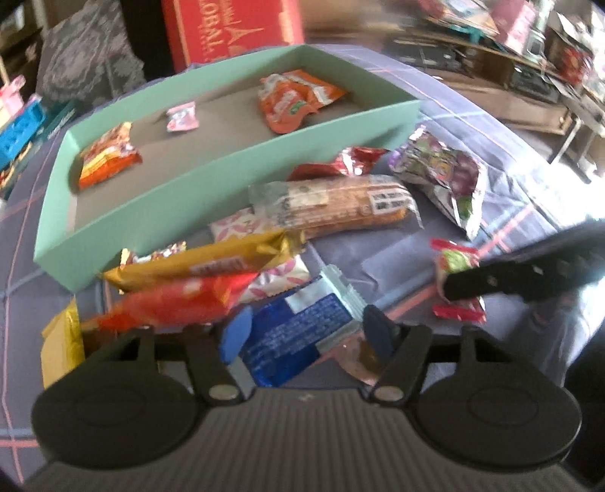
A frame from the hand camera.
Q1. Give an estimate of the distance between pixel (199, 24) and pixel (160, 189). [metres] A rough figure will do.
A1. roughly 0.62 metres

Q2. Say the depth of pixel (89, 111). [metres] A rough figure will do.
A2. It's roughly 0.75 metres from the lens.

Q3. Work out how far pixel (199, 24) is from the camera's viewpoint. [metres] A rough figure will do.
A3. About 0.50 metres.

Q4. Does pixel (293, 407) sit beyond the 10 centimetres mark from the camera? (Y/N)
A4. N

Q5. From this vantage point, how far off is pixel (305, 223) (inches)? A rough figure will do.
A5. About 8 inches.

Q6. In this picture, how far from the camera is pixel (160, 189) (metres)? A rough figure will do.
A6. Approximately 0.18 metres.

